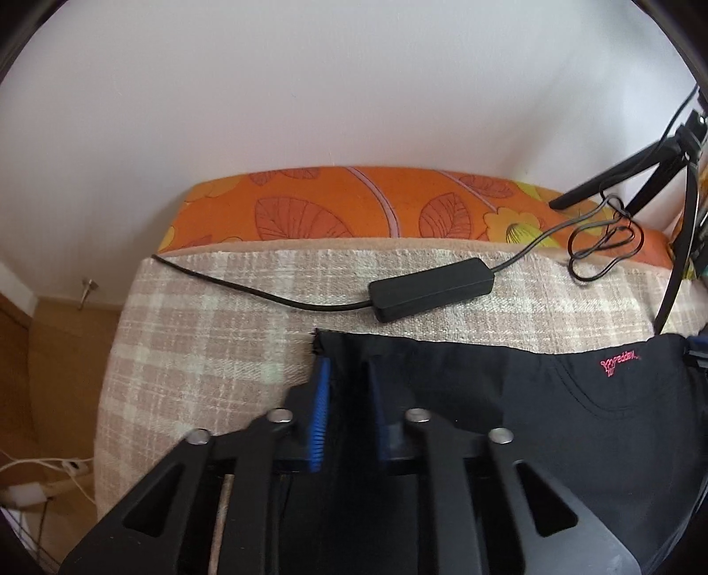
(1) Could you estimate how far pixel (341, 85) is from the camera? Round it.
Solution: About 0.15 metres.
(2) Depth estimate for pixel (396, 525), please. Round it.
Solution: About 0.09 metres.
(3) What is the distance between pixel (247, 396) and pixel (341, 85), measured point to point? Round it.
Solution: About 0.21 metres.
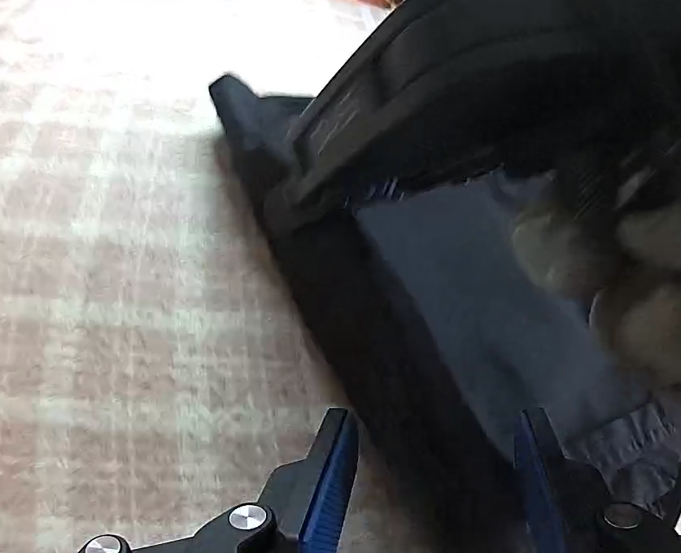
(4) Could you estimate how far pixel (154, 28) is from the camera? Round it.
Solution: About 0.30 metres.
(5) Depth estimate for pixel (172, 7), please. Round it.
Solution: About 0.33 metres.
(6) What is the distance between pixel (154, 28) and pixel (172, 7), measured point to point? Round it.
Solution: About 0.04 metres.
